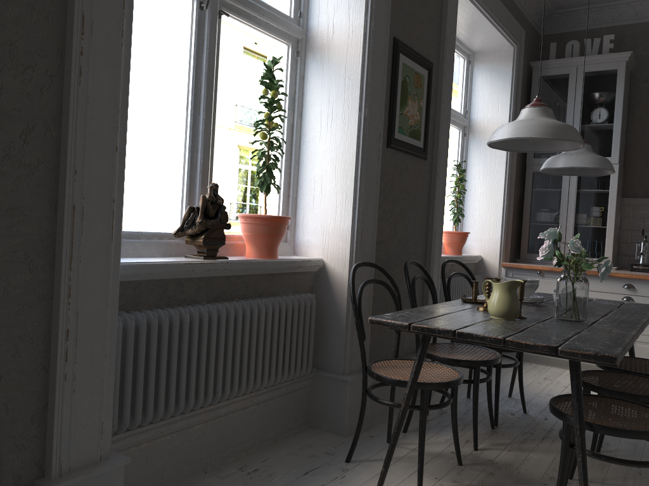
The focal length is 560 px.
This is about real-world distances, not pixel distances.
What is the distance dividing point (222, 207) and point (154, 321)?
61cm

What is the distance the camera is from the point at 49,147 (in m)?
1.55

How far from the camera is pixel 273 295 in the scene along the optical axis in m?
2.74

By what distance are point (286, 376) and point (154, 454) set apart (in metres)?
0.72

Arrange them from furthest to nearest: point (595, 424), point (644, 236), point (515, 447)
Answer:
1. point (644, 236)
2. point (515, 447)
3. point (595, 424)

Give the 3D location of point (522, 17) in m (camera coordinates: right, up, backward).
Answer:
(1.59, 2.07, -5.14)

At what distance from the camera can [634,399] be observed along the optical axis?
237cm

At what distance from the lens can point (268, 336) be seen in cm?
256

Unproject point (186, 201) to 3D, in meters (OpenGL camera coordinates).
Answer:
(-0.72, 0.18, -2.48)

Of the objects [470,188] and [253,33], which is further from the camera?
[253,33]

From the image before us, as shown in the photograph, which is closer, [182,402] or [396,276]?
[182,402]

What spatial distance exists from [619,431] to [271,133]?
1.89 m

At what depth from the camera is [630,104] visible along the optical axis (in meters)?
5.23

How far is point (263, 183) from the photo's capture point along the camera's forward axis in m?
2.68

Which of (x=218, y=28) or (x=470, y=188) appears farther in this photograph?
(x=470, y=188)

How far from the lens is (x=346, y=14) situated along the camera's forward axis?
2.92 metres

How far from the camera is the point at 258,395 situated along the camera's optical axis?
2.63 meters

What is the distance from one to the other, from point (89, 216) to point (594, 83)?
470 centimetres

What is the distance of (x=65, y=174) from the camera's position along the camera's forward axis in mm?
1561

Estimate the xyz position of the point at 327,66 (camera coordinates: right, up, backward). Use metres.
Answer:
(-0.11, 0.94, -2.98)

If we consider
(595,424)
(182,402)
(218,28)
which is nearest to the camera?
(595,424)

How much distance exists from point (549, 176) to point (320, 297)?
3153 mm

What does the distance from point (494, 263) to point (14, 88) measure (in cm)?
423
